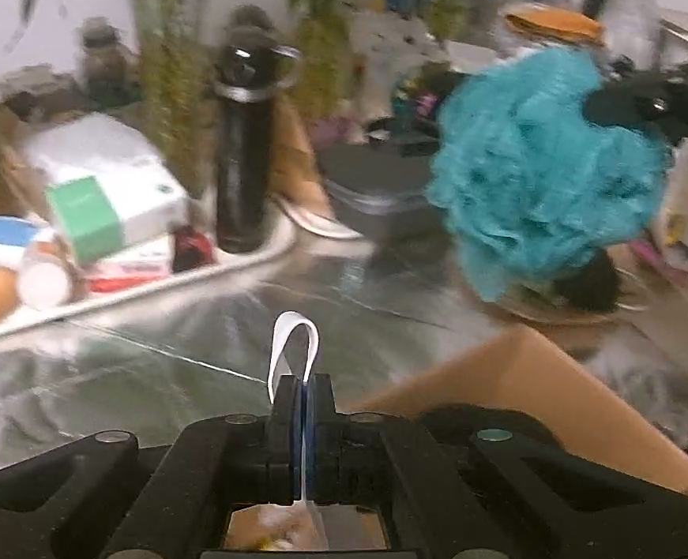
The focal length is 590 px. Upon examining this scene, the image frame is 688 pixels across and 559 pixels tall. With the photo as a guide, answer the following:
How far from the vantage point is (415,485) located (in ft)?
0.271

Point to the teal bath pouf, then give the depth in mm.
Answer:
(541, 172), 249 mm

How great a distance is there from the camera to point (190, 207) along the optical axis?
2.053ft

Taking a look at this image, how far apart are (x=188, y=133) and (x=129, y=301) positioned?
22.5 centimetres

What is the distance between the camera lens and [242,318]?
1.869 feet

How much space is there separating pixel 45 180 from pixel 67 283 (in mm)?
149

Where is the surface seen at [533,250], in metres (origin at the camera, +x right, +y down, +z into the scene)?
(0.087, -0.013, 0.258)

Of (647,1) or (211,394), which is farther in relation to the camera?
(647,1)

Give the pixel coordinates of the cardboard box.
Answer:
(533,401)

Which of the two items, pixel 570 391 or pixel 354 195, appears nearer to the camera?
pixel 570 391

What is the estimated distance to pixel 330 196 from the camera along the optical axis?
670 millimetres

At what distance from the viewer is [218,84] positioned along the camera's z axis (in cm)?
53.1

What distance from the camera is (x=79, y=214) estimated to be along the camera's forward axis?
53.0cm

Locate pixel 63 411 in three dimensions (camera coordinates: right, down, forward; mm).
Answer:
(-238, 116, 451)

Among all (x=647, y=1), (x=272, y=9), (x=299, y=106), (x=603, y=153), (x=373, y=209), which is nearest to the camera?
(x=603, y=153)

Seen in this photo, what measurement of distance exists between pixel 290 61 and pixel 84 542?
0.528 m

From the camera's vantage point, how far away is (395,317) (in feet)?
1.968

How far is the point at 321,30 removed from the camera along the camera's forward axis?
72.3 cm

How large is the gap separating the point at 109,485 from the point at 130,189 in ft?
1.739
